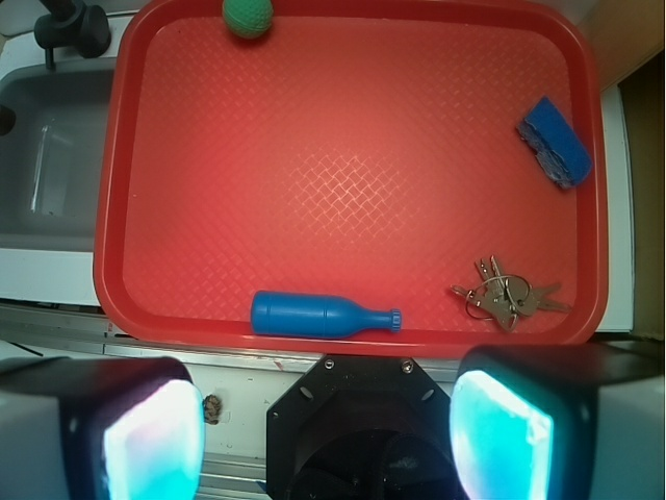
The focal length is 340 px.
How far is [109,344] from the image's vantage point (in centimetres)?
27.6

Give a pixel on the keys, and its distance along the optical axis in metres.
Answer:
(507,295), 0.262 metres

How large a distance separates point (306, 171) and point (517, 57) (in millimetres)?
209

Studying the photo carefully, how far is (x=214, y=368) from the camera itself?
26.7cm

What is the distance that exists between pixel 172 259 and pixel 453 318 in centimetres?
22.8

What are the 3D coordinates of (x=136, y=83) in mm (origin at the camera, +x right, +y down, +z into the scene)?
(-153, -146, 282)

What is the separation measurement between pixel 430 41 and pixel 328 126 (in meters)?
0.117

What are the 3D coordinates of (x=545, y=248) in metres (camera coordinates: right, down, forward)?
(0.186, -0.005, 0.270)

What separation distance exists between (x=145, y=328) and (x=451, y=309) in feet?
0.780

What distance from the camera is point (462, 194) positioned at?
273 mm

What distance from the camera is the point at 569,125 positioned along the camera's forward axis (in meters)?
0.255

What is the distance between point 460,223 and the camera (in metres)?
0.272

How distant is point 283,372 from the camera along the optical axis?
26.6 cm

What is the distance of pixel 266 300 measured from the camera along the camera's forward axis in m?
0.248

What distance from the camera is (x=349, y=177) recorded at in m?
0.275
